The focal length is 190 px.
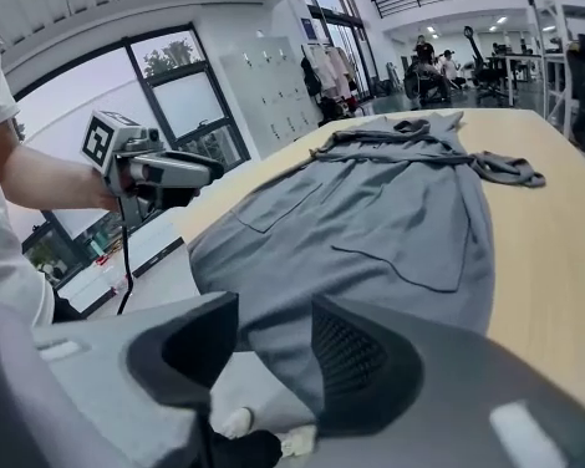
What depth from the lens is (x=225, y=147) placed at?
2.418 meters

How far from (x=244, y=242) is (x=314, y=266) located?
5.68 inches

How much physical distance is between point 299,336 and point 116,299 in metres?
2.435

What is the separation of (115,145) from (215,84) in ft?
8.997

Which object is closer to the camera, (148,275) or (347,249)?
(347,249)

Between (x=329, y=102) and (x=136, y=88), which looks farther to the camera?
(x=329, y=102)

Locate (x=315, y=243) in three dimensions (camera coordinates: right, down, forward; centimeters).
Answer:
(3.1, 1.3, 25.1)

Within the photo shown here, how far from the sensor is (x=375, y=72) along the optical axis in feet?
14.932

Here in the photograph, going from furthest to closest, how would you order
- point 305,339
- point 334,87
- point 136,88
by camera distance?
1. point 334,87
2. point 136,88
3. point 305,339

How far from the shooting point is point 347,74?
103.41 inches

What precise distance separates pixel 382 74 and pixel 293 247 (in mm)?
7422

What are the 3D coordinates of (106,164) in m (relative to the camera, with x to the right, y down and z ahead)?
(-0.223, -0.075, 0.153)

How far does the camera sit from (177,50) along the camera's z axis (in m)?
1.439

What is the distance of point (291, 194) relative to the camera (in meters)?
0.385

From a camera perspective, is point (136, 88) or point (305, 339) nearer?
point (305, 339)

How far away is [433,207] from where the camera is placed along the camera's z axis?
8.85 inches

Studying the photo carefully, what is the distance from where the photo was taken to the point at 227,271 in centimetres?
26.9

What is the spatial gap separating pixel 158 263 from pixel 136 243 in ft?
1.150

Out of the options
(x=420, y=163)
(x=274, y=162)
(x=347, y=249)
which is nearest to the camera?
(x=347, y=249)

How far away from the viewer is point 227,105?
6.991 ft

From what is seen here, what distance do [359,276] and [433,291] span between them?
2.85 inches

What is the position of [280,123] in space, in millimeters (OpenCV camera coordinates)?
(-127, -1345, 2050)

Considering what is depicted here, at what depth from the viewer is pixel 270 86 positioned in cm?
179.2
